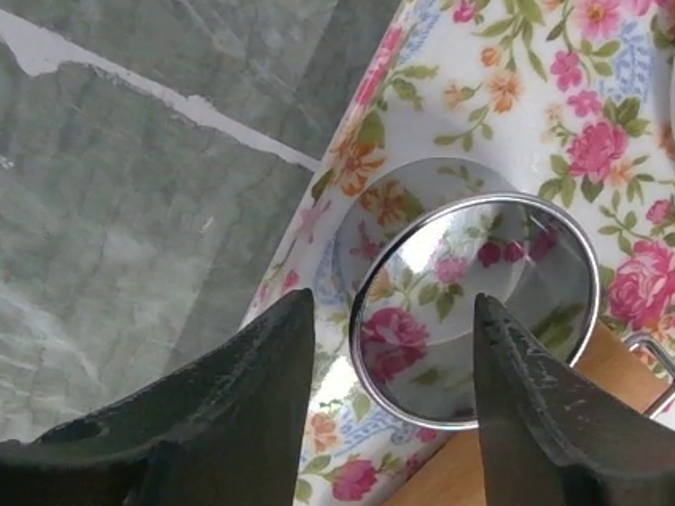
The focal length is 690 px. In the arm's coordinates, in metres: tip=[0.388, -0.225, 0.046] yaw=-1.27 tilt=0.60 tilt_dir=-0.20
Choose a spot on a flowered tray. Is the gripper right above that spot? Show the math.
Flowered tray: at (515, 80)
Spot straight below the gripper: (369, 267)
Offset right in the image ~ 0.041 m
Offset up in the image ~ 0.042 m
Image right, in the arm's axes = (cos(yaw), sin(yaw)) = (cos(-1.27), sin(-1.27)) = (0.296, -0.955)
Image up, in the arm's axes = (-sin(yaw), cos(yaw)) = (0.955, 0.296)
Move = offset right * image right + offset up * image up = 0.041 * (0.296, -0.955) + 0.042 * (0.955, 0.296) = (0.052, -0.027) m
New position = tip + move = (0.388, -0.225) + (0.052, -0.027) = (0.440, -0.252) m
Length of the move = sqrt(0.052**2 + (-0.027)**2) = 0.059 m
Lined up (within 0.02 m)? 0.059 >= 0.02, so no
